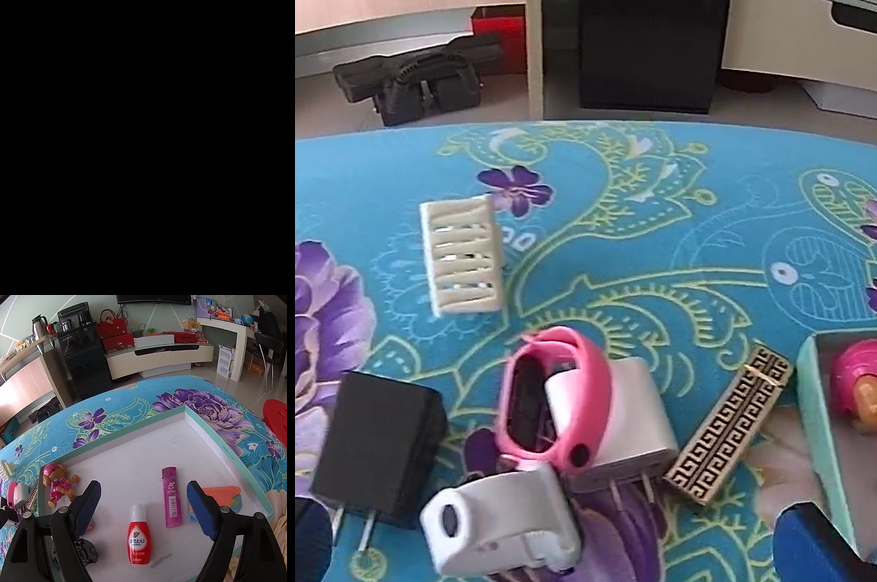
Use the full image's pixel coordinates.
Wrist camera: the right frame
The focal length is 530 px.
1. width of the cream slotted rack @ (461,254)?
3.3 centimeters
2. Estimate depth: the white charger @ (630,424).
19.2 centimeters
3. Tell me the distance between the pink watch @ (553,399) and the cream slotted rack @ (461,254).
7.3 centimeters
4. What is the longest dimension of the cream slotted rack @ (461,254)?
4.9 centimeters
